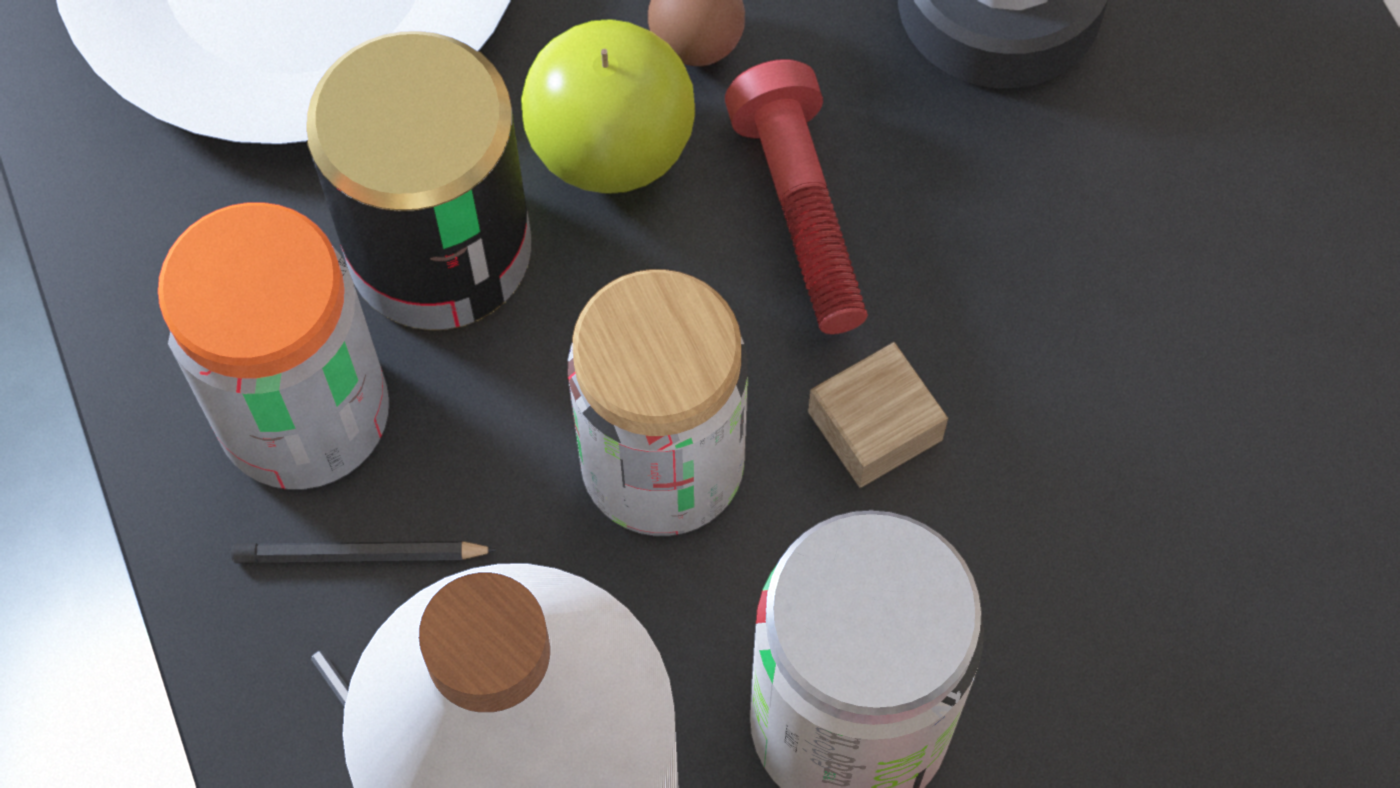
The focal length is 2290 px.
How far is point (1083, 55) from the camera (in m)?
0.954
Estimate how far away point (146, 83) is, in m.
0.936
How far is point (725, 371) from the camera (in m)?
0.780
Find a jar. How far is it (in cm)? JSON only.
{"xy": [659, 401], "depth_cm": 77.6}
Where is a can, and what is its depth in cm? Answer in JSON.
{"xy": [422, 177], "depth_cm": 81.3}
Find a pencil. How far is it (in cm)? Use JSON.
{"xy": [355, 551], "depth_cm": 86.7}
